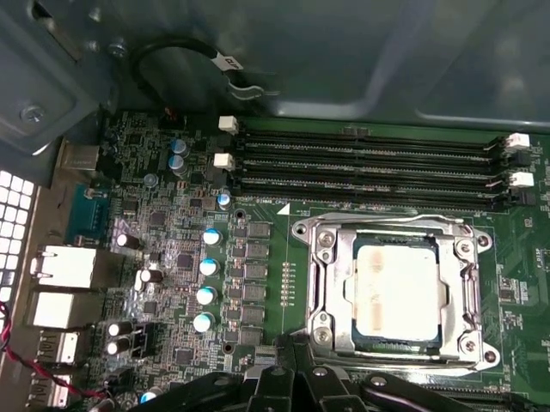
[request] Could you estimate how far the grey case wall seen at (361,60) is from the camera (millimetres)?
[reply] 146 mm
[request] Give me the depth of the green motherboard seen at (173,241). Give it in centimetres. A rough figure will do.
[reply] 18 cm
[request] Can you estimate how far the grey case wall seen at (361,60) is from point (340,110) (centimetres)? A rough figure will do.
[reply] 4 cm
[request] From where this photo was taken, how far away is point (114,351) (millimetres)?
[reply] 155 mm
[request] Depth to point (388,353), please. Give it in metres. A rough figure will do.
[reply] 0.16 m
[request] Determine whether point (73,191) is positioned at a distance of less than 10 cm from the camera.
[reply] no
